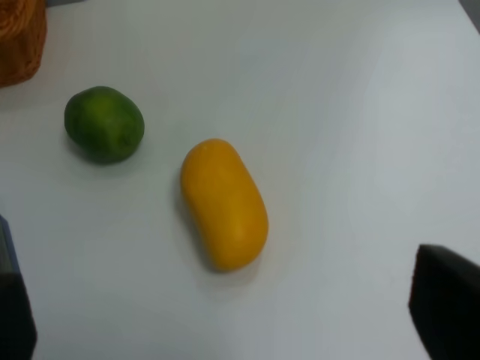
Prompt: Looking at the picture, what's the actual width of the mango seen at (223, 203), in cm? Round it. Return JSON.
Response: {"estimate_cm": 5}

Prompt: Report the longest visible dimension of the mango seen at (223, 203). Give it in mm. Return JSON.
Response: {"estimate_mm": 87}

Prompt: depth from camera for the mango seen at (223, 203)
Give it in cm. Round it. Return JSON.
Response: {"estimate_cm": 29}

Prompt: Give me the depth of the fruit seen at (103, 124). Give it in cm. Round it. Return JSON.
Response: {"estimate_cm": 31}

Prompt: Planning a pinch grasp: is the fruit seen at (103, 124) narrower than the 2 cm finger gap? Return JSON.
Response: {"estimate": false}

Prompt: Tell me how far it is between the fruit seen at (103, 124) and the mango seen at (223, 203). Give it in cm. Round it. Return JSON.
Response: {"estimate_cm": 10}

